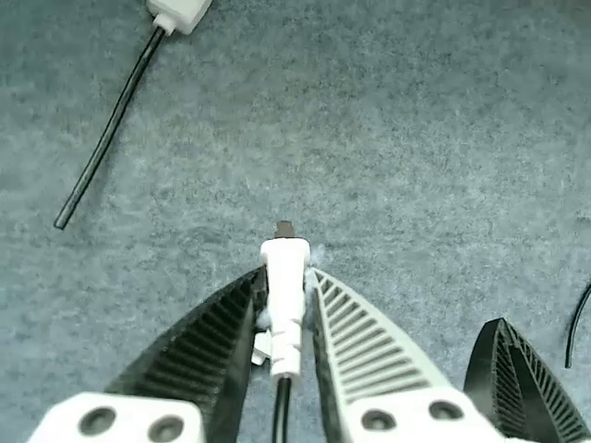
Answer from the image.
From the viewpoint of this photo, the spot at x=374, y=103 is 30 centimeters away.
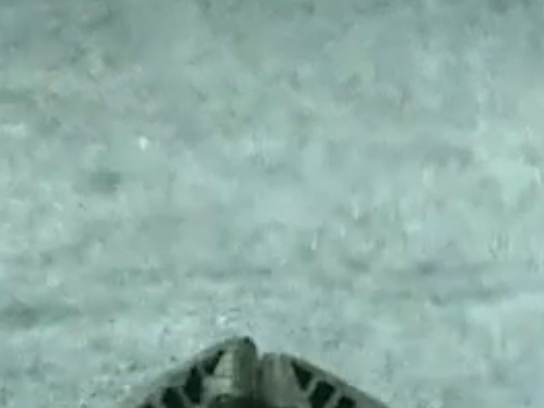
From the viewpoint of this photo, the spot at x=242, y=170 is 23 centimeters away.
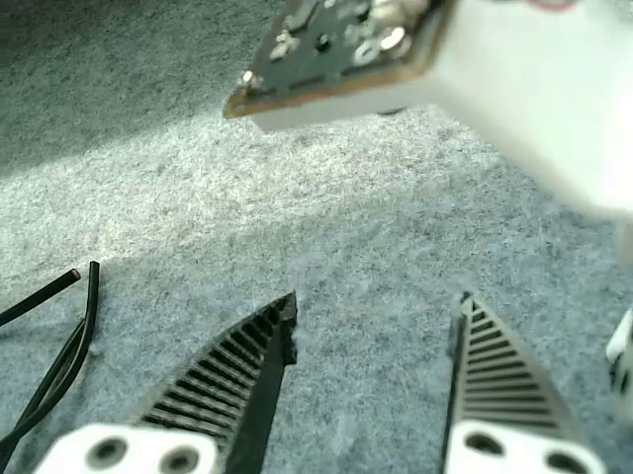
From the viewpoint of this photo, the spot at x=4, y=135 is 27 centimeters away.
